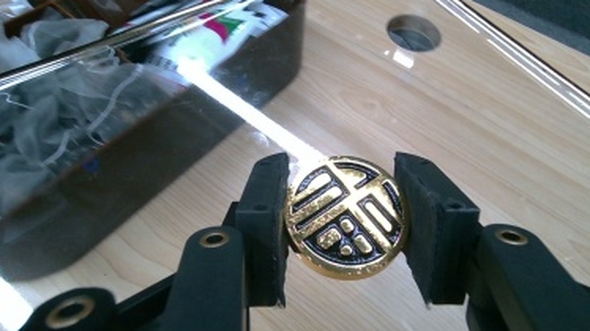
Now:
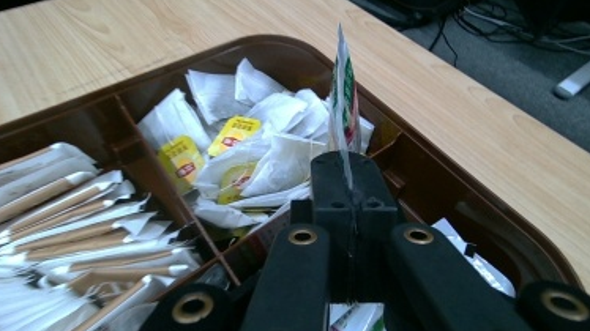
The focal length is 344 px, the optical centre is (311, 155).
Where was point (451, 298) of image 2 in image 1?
on the gripper
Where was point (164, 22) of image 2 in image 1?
out of view
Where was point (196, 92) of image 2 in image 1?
out of view
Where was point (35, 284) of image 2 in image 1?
out of view
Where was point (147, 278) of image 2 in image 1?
out of view
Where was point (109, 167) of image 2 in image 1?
out of view
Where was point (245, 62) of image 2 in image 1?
out of view
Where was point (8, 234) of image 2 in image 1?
out of view
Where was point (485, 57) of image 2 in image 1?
out of view
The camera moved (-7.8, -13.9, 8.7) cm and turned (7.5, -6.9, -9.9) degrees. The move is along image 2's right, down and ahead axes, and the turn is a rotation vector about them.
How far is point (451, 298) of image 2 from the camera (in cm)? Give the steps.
Match in image 1: it moves with the camera, so can't triangulate
Depth by eye ≈ 5.4 cm
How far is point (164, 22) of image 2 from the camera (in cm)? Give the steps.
Match in image 1: out of view, so can't triangulate
Depth by eye ≈ 35.5 cm
